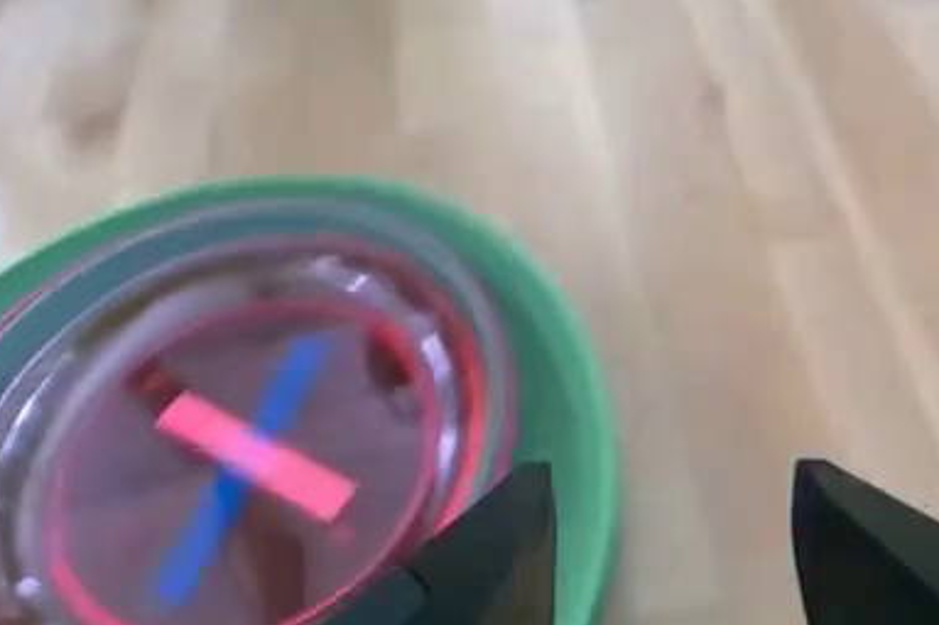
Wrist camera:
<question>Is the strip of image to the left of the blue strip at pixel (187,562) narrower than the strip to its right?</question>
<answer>yes</answer>
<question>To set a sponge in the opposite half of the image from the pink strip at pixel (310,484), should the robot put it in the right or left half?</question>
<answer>right</answer>
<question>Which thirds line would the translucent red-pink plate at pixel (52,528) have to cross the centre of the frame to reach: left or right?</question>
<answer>right</answer>
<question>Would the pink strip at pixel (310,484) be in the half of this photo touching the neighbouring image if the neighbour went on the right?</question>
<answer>no</answer>
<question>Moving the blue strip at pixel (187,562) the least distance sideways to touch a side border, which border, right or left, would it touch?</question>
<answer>left</answer>
